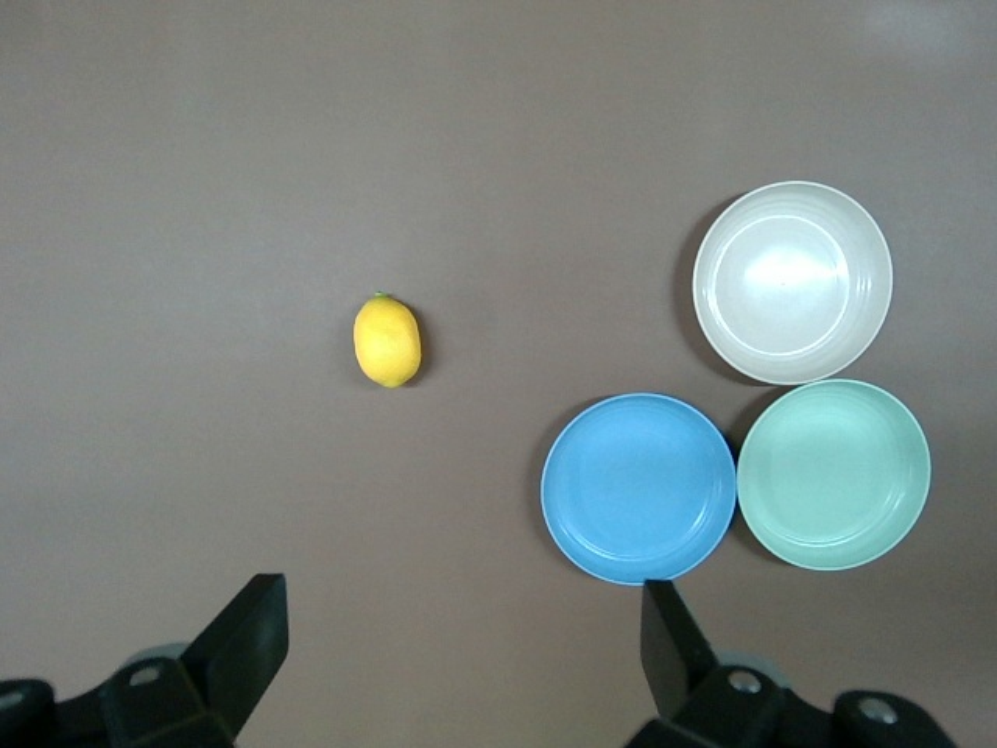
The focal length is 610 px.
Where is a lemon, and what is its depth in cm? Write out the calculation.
Pixel: (385, 331)
Endpoints: (382, 293), (391, 386)
Apparent size = sqrt((391 - 382)**2 + (386 - 293)**2) = 93 px
Actual size ~ 9.0 cm
Distance from the camera = focal length * actual size / apparent size = 610 * 9.0 / 93 = 59.0 cm
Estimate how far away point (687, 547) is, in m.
0.62
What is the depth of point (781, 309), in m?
0.61
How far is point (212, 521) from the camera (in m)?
0.63
